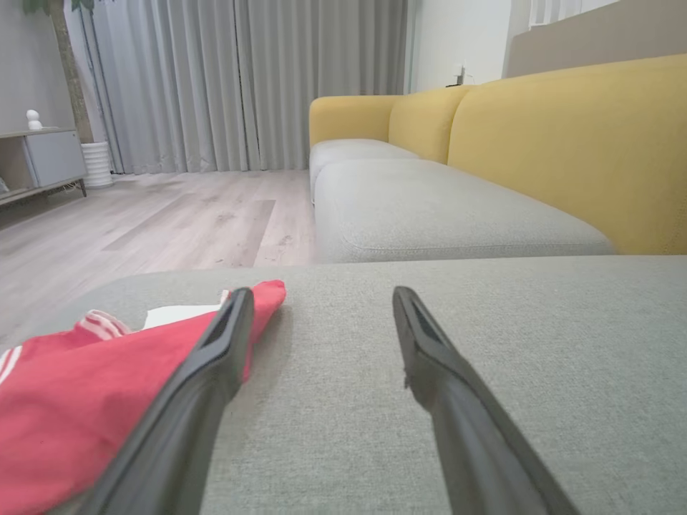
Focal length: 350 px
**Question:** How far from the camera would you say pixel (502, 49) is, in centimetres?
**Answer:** Approx. 172.5 centimetres

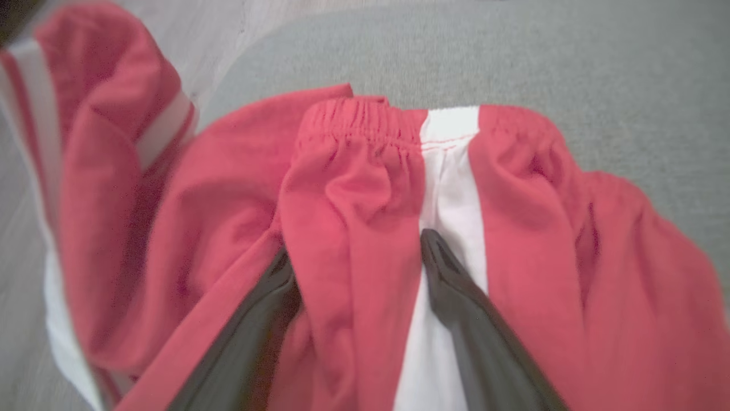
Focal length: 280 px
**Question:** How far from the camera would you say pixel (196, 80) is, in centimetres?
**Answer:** Approx. 78.9 centimetres

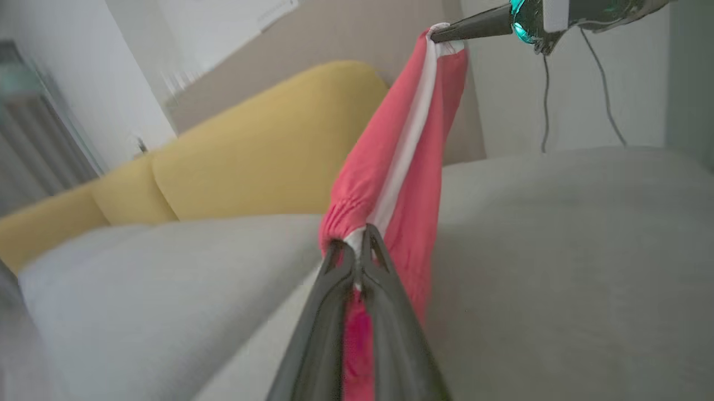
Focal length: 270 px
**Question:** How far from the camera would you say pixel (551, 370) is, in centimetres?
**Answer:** Approx. 16.9 centimetres

